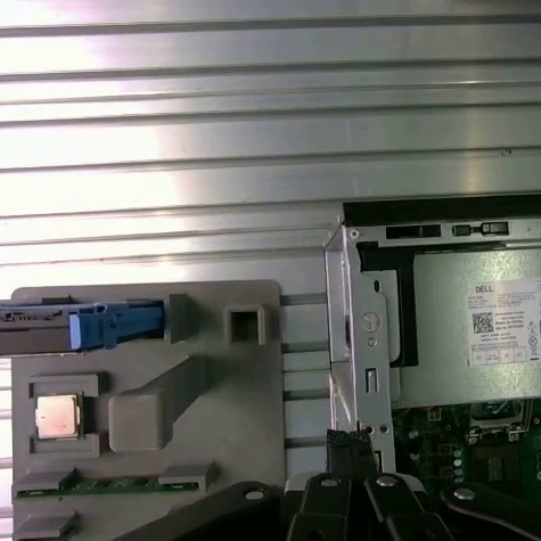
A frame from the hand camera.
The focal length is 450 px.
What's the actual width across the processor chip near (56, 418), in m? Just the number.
0.033
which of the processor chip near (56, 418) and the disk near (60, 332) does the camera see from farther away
processor chip
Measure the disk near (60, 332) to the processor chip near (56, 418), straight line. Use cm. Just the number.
17.3
